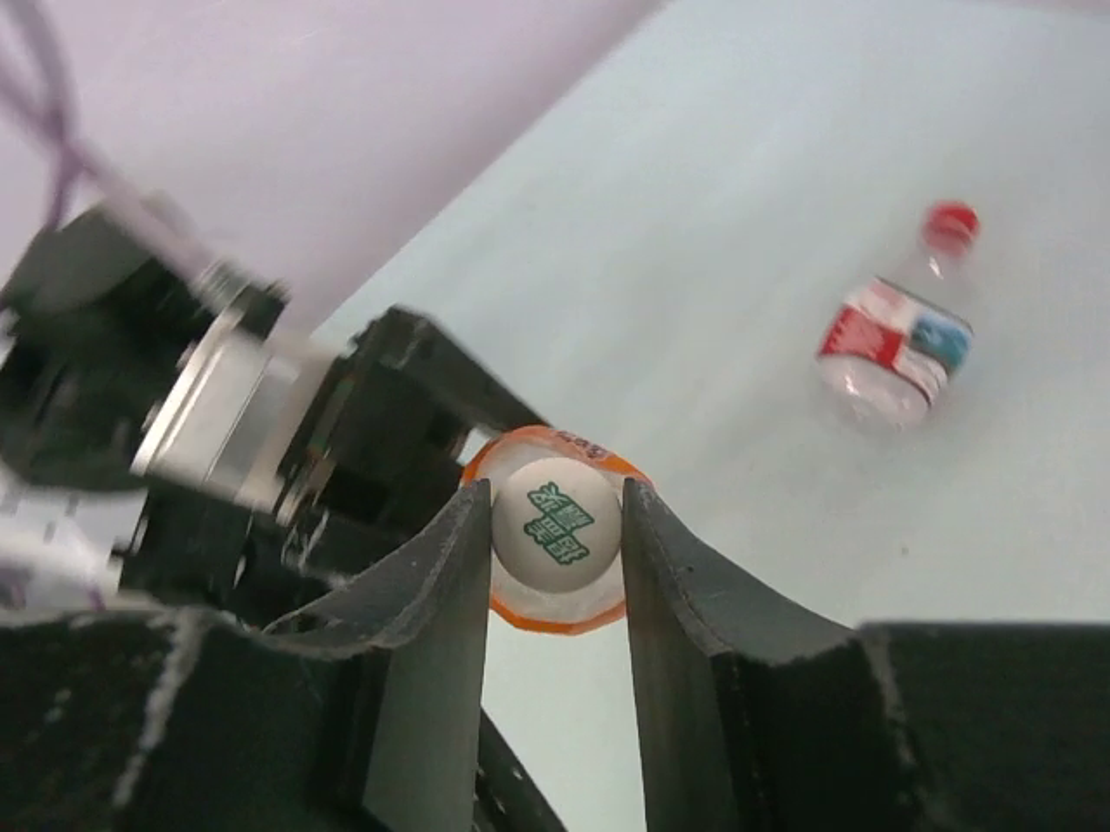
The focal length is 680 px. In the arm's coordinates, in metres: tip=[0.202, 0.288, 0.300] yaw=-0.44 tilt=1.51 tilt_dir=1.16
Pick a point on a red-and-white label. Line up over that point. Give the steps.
Red-and-white label: at (885, 328)
Where the gripper would land: (557, 496)
Error right in the image: about 0.107 m
Error up in the image: about 0.202 m
Image right, in the arm's axes = (cos(yaw), sin(yaw)) = (cos(-0.44), sin(-0.44)) = (0.905, -0.426)
Image up, in the arm's axes = (-sin(yaw), cos(yaw)) = (0.426, 0.905)
Move = error right * image right + error up * image up = 0.107 * (0.905, -0.426) + 0.202 * (0.426, 0.905) = (0.183, 0.137) m
Goal = tip + move = (0.202, 0.288) + (0.183, 0.137) = (0.385, 0.425) m
Length of the move = sqrt(0.183^2 + 0.137^2) = 0.229 m
Lined up to begin with (within 0.02 m)? 0.229 >= 0.02, so no
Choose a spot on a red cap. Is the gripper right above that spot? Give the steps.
Red cap: at (949, 229)
Where the gripper would land: (557, 496)
Error right in the image: about 0.168 m
Error up in the image: about 0.287 m
Image right, in the arm's axes = (cos(yaw), sin(yaw)) = (cos(-0.44), sin(-0.44)) = (0.905, -0.426)
Image up, in the arm's axes = (-sin(yaw), cos(yaw)) = (0.426, 0.905)
Move = error right * image right + error up * image up = 0.168 * (0.905, -0.426) + 0.287 * (0.426, 0.905) = (0.274, 0.188) m
Goal = tip + move = (0.202, 0.288) + (0.274, 0.188) = (0.476, 0.476) m
Length of the move = sqrt(0.274^2 + 0.188^2) = 0.332 m
Lined up (within 0.02 m)? 0.332 >= 0.02, so no
